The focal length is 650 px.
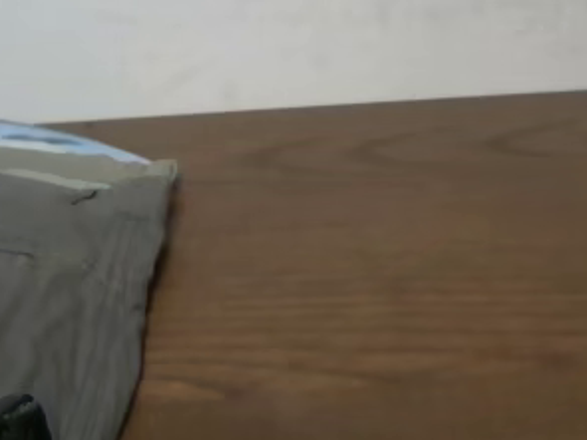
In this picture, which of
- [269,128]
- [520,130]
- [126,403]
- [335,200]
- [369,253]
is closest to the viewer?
[126,403]

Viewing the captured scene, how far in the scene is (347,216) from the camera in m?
0.45

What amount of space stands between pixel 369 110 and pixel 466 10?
0.13 m

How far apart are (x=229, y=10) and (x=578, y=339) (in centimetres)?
40.2

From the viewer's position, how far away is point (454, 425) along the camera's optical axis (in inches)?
11.65

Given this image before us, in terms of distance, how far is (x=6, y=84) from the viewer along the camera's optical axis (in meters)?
0.61

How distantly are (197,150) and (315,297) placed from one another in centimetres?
22.3

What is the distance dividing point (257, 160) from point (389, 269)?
181mm

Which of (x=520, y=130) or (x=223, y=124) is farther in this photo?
(x=223, y=124)

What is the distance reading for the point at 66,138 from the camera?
0.53 m

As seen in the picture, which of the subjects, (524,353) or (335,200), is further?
(335,200)

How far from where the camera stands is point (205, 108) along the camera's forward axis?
2.038ft

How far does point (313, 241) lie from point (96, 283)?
0.14m

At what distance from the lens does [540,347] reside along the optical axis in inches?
13.04

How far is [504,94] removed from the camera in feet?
2.01

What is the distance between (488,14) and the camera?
572 mm

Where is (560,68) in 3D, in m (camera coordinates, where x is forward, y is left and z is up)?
(0.599, -0.259, 0.147)

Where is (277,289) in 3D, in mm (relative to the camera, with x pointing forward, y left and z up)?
(391, 8, -41)

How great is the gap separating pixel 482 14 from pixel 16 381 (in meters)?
0.48

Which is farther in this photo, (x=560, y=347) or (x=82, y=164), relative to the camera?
(x=82, y=164)

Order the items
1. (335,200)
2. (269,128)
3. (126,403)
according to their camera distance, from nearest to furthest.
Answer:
(126,403), (335,200), (269,128)

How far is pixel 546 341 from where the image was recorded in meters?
0.34

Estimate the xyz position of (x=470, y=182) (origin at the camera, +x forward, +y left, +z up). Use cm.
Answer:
(48.0, -13.5, 2.9)
